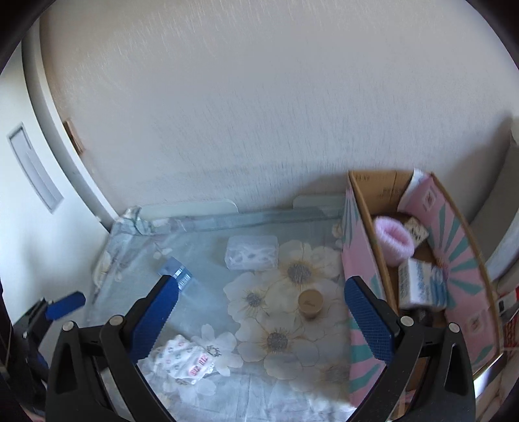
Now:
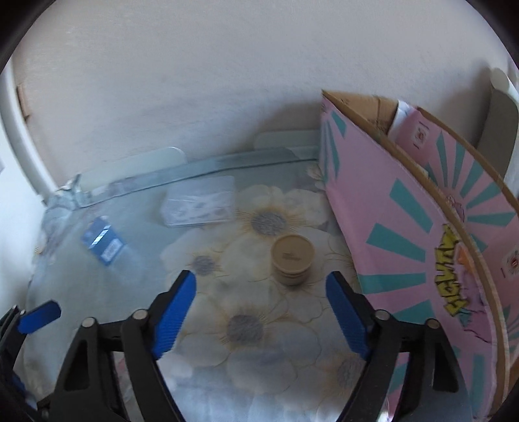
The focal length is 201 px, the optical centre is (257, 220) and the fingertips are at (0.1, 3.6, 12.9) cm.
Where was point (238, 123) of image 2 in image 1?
[281, 188]
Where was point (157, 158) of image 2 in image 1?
[214, 206]
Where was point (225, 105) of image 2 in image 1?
[271, 174]
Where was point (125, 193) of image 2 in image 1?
[185, 231]
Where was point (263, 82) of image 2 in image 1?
[302, 158]
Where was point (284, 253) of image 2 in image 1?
[305, 301]
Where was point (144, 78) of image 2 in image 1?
[203, 145]
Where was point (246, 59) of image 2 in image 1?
[289, 139]
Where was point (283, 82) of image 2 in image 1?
[319, 159]
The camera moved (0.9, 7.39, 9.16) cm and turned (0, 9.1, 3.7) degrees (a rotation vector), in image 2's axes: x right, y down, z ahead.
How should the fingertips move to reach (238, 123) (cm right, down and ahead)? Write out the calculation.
Match in image 1: (281, 188)
Lens distortion: too large to triangulate
Estimated depth ≈ 24.4 cm
Right of the camera ≈ -2.6 cm
Down from the camera ≈ -12.9 cm
From the fingertips = (right, down, depth) − fingertips = (-2.6, -12.9, 24.4) − (0.1, 3.6, 12.9) = (-2.7, -16.5, 11.5) cm
Between the fingers? no
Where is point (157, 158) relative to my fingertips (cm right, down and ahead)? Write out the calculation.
Match in image 1: (214, 206)
Lens distortion: too large to triangulate
Estimated depth ≈ 26.7 cm
Right of the camera ≈ -15.3 cm
Down from the camera ≈ -9.5 cm
From the fingertips = (right, down, depth) − fingertips = (-15.3, -9.5, 26.7) − (0.1, 3.6, 12.9) = (-15.4, -13.1, 13.8) cm
Between the fingers? no
